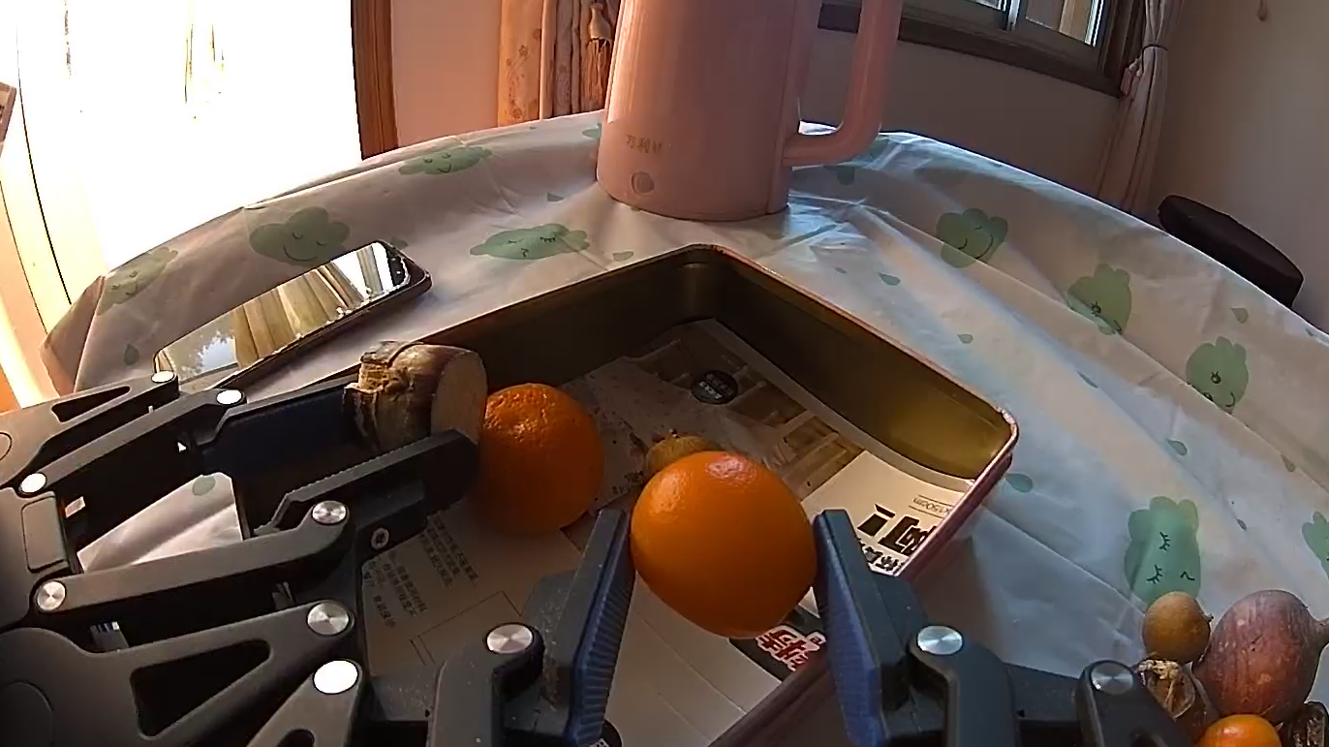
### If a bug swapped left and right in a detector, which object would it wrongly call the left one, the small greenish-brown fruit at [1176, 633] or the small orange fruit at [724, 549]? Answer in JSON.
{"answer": "the small greenish-brown fruit"}

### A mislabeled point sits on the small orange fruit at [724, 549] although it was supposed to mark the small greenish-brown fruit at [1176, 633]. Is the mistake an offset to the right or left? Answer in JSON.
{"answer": "left"}

